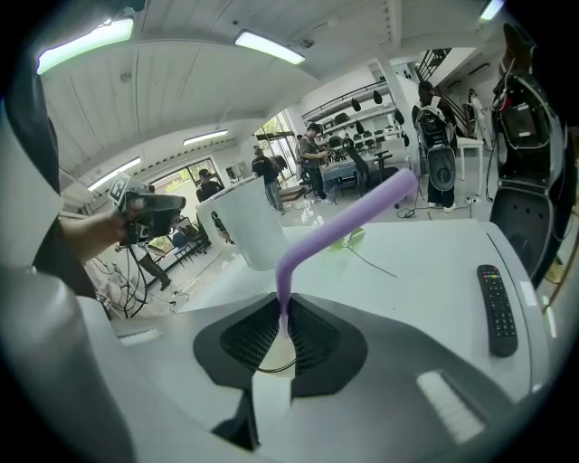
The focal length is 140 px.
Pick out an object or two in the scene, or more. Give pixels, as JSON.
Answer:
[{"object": "purple bendy straw", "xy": [339, 231]}]

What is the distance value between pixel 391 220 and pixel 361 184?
73.2cm

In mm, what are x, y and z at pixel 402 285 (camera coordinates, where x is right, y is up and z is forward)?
(200, -98, 185)

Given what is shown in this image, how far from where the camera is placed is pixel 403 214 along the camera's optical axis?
1.42m

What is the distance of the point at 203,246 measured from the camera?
3584 millimetres

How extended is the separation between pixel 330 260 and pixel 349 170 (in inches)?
87.96

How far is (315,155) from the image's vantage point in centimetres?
246.4

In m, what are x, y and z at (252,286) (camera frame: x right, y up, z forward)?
(-0.088, -0.152, 0.340)

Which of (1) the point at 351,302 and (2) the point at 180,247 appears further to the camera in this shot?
(2) the point at 180,247

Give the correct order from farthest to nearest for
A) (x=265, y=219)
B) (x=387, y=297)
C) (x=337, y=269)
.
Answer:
(x=265, y=219)
(x=337, y=269)
(x=387, y=297)

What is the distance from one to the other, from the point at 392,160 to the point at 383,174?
811mm

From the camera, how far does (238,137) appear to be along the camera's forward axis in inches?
172.56

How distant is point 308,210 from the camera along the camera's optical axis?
284.7cm

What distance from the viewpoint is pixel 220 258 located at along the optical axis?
271.4 centimetres

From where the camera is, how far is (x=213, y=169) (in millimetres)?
4491

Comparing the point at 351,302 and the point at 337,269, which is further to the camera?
the point at 337,269

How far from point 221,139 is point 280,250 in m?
5.50

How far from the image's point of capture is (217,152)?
168.16 inches
